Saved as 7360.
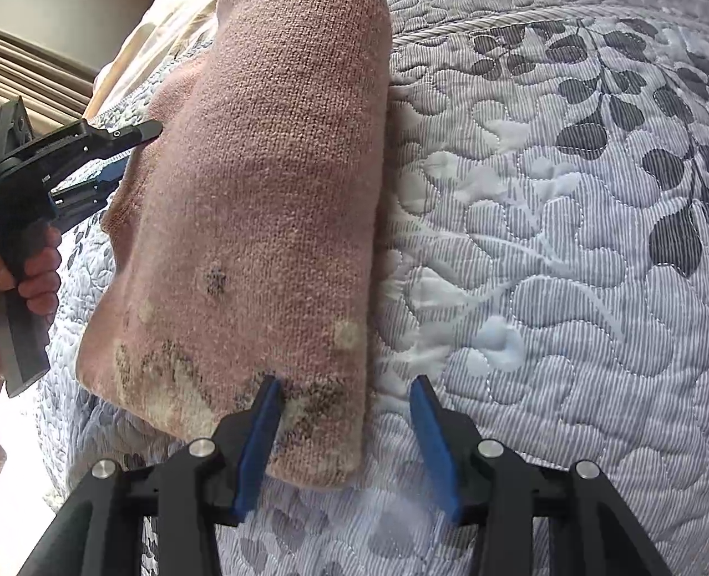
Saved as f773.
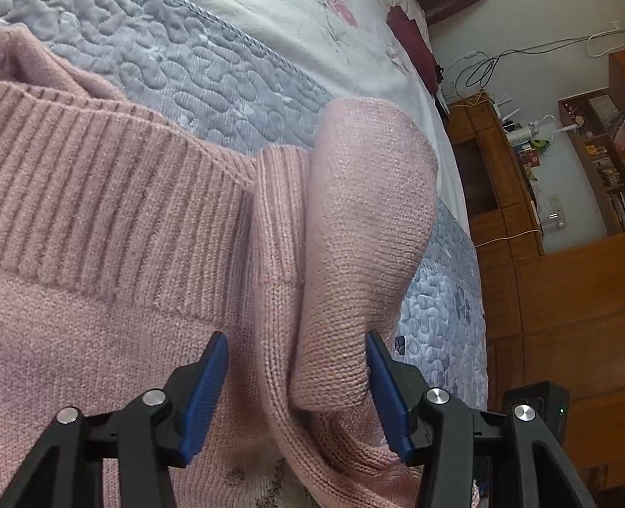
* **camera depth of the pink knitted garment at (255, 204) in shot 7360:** 0.124 m.
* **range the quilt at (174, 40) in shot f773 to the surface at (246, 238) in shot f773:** 0.192 m.
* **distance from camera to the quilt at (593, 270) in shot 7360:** 0.104 m.
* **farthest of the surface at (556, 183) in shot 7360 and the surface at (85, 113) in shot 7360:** The surface at (85, 113) in shot 7360.
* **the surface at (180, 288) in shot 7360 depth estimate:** 0.138 m.
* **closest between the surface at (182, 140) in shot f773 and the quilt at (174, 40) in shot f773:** The surface at (182, 140) in shot f773.
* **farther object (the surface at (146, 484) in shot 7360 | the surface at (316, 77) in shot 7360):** The surface at (316, 77) in shot 7360.
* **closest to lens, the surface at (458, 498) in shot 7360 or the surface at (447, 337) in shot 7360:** The surface at (458, 498) in shot 7360.
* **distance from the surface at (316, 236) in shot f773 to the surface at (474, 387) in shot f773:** 0.561 m.
